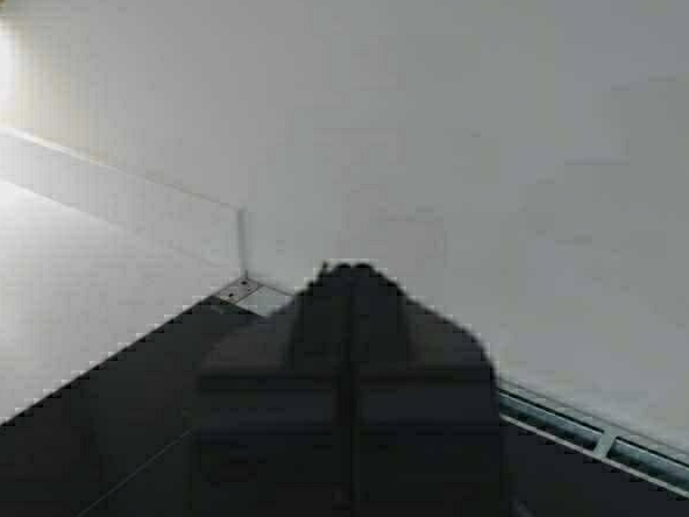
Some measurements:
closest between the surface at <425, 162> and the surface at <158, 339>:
surface at <425, 162>
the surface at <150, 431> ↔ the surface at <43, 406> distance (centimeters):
12.1
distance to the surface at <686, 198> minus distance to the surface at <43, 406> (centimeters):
-16.1
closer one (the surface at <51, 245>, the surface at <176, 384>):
surface at <176, 384>
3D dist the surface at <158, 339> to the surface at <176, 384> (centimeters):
9.0
